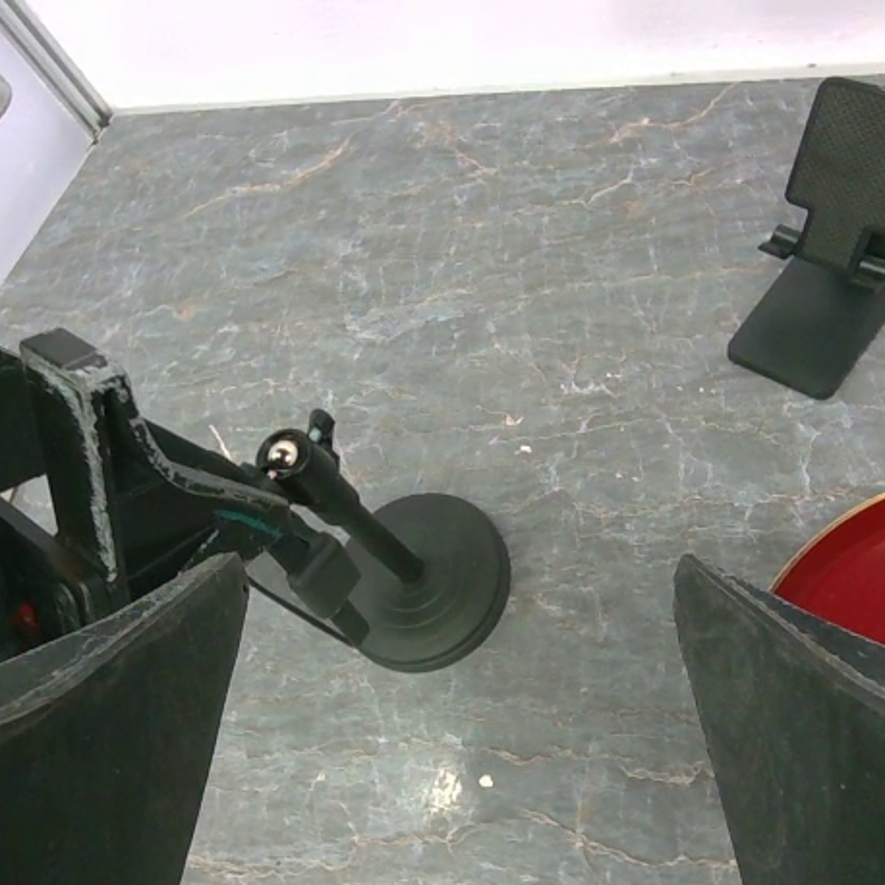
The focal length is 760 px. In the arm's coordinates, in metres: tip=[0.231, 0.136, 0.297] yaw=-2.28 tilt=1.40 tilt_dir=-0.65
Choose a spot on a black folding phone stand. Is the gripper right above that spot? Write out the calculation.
Black folding phone stand: pixel (872, 140)
Going straight down, the gripper lands at: (630, 771)
Gap right in the image ≈ 0.167 m
Gap up in the image ≈ 0.277 m
Image right, in the arm's axes = (cos(yaw), sin(yaw)) = (cos(-2.28), sin(-2.28)) = (-0.651, -0.759)
Image up, in the arm's axes = (-sin(yaw), cos(yaw)) = (0.759, -0.651)
Move = gap right × image right + gap up × image up = 0.167 × (-0.651, -0.759) + 0.277 × (0.759, -0.651) = (0.102, -0.307) m
Goal = tip + move = (0.231, 0.136) + (0.102, -0.307) = (0.333, -0.171) m
Length of the move = √(0.102² + (-0.307)²) = 0.324 m
Lined up (within 0.02 m)? 0.324 ≥ 0.02, so no
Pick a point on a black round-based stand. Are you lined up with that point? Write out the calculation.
Black round-based stand: pixel (426, 623)
Going straight down, the gripper lands at: (630, 771)
Gap right in the image ≈ -0.106 m
Gap up in the image ≈ 0.083 m
Image right, in the arm's axes = (cos(yaw), sin(yaw)) = (cos(-2.28), sin(-2.28)) = (-0.651, -0.759)
Image up, in the arm's axes = (-sin(yaw), cos(yaw)) = (0.759, -0.651)
Move = gap right × image right + gap up × image up = -0.106 × (-0.651, -0.759) + 0.083 × (0.759, -0.651) = (0.132, 0.026) m
Goal = tip + move = (0.231, 0.136) + (0.132, 0.026) = (0.363, 0.162) m
Length of the move = √(0.132² + 0.026²) = 0.135 m
Lined up (within 0.02 m)? 0.135 ≥ 0.02, so no
